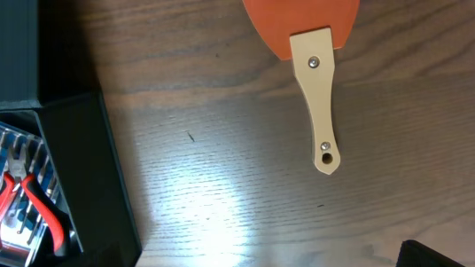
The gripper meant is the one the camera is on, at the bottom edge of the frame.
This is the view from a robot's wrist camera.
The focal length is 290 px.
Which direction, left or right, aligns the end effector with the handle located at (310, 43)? Right.
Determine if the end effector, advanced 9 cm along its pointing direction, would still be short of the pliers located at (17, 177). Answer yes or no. Yes.
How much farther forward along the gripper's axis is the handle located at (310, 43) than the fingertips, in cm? 17.8 cm.
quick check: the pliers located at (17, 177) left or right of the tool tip Left.
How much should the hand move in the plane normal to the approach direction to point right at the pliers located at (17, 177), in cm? Left: 21.6 cm and down: 5.0 cm.
